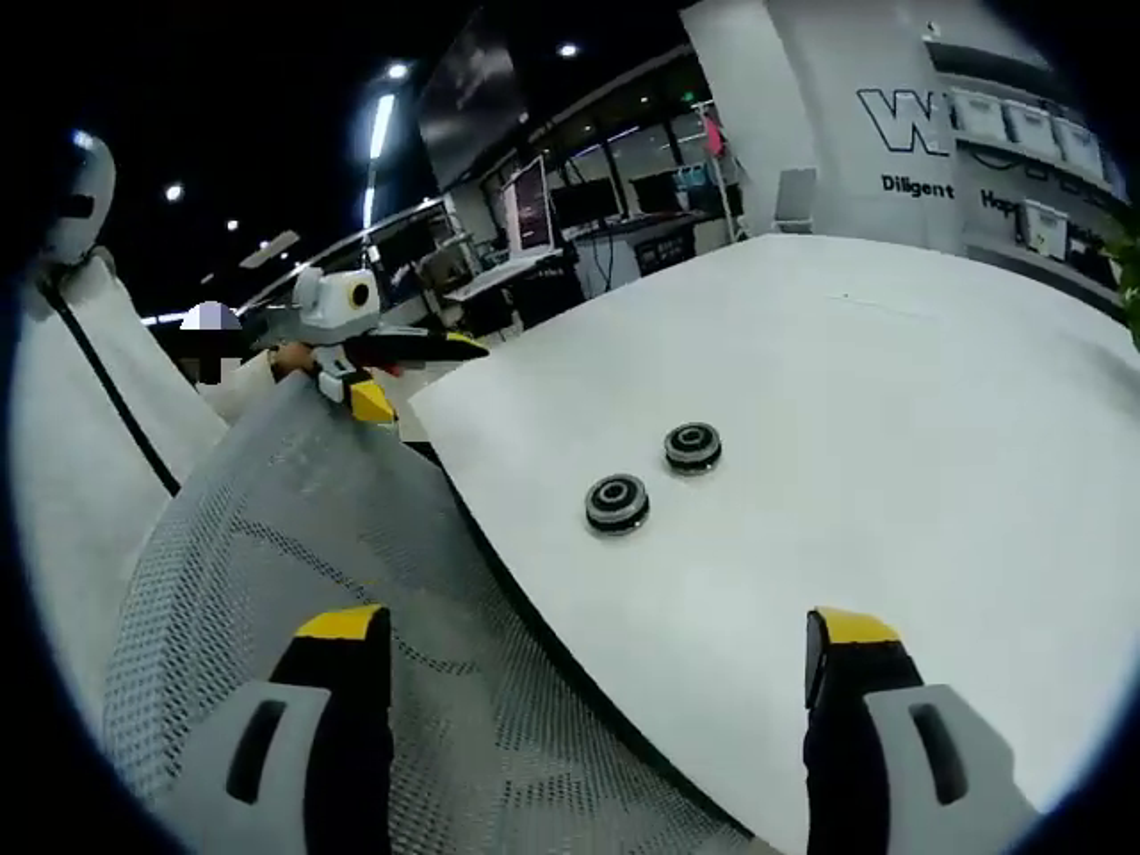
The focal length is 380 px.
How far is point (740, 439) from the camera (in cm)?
28.6
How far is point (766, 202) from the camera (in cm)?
190.1
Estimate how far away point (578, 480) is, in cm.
31.9
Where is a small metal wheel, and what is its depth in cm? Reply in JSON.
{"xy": [615, 499], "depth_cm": 25.5}
